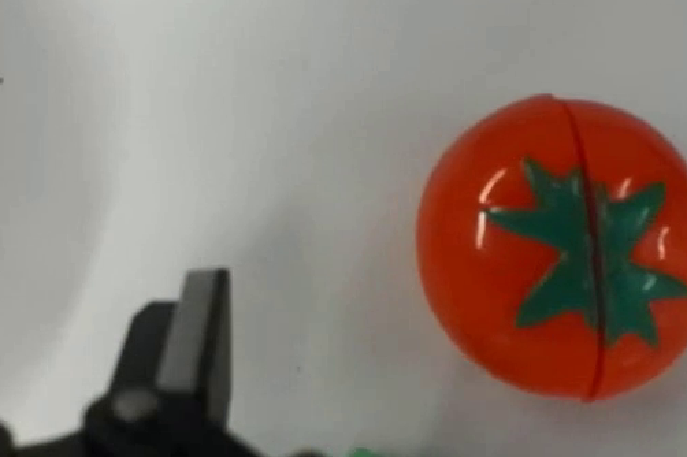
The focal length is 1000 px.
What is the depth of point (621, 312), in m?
0.183
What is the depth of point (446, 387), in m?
0.232
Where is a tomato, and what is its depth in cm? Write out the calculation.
Pixel: (563, 237)
Endpoints: (545, 393), (588, 101)
Apparent span = √((588 − 545)² + (393 − 101)²) = 295 px
Real span ≈ 5.7 cm
Depth = focal length × real span ÷ apparent span = 1000 × 5.7 ÷ 295 = 19.3 cm
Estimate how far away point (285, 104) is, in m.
0.234
